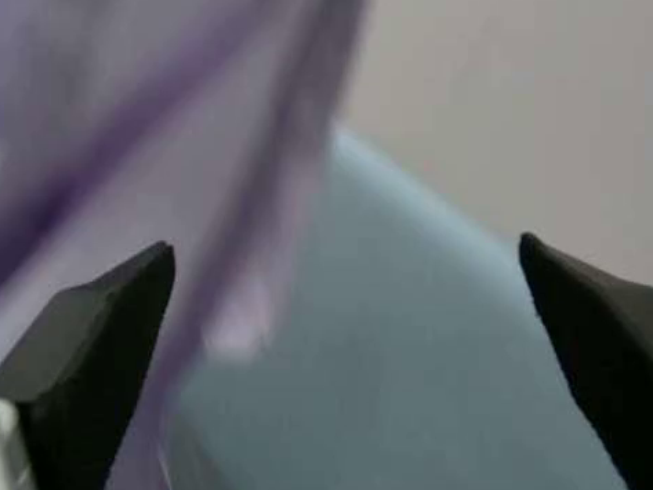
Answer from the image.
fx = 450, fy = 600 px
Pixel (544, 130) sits 0.563 m from the camera.
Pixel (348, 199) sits 0.602 m from the camera.
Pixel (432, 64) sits 0.633 m from the camera.
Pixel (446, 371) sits 0.506 m from the camera.
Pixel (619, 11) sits 0.537 m from the camera.
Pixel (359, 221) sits 0.588 m from the camera.
